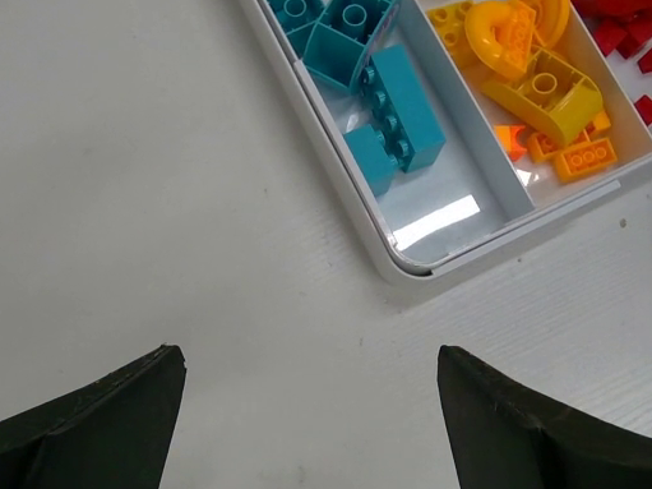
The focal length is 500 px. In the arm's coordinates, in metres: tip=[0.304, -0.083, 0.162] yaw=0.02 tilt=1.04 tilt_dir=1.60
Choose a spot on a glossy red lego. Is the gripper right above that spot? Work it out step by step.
Glossy red lego: pixel (647, 109)
Spot straight below the gripper: (318, 366)
Gap right in the picture ≈ 0.201 m
Gap up in the picture ≈ 0.154 m
Picture right, in the arm's axes = (cos(yaw), sin(yaw)) = (cos(0.02), sin(0.02)) = (1.000, 0.020)
Picture up, in the arm's axes = (-sin(yaw), cos(yaw)) = (-0.020, 1.000)
Move = gap right · picture right + gap up · picture up = 0.201 · (1.000, 0.020) + 0.154 · (-0.020, 1.000) = (0.198, 0.158) m
Goal = tip + move = (0.304, -0.083) + (0.198, 0.158) = (0.502, 0.075) m
Distance to move = √(0.198² + 0.158²) = 0.253 m
Lined up (within 0.02 m)? 0.253 ≥ 0.02, so no
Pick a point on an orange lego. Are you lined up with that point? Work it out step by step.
Orange lego: pixel (585, 160)
Spot straight below the gripper: (318, 366)
Gap right in the picture ≈ 0.157 m
Gap up in the picture ≈ 0.120 m
Picture right, in the arm's axes = (cos(yaw), sin(yaw)) = (cos(0.02), sin(0.02)) = (1.000, 0.020)
Picture up, in the arm's axes = (-sin(yaw), cos(yaw)) = (-0.020, 1.000)
Move = gap right · picture right + gap up · picture up = 0.157 · (1.000, 0.020) + 0.120 · (-0.020, 1.000) = (0.155, 0.123) m
Goal = tip + move = (0.304, -0.083) + (0.155, 0.123) = (0.459, 0.040) m
Distance to move = √(0.155² + 0.123²) = 0.198 m
Lined up (within 0.02 m)? 0.198 ≥ 0.02, so no
